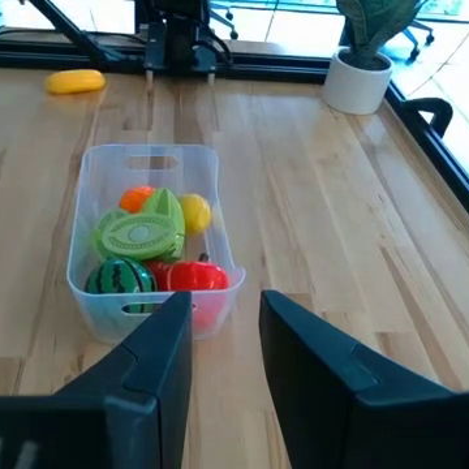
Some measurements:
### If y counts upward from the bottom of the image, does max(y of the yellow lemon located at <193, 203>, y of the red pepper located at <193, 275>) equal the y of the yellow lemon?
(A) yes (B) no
A

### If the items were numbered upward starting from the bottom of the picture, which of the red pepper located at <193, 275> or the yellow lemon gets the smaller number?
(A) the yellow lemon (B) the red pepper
B

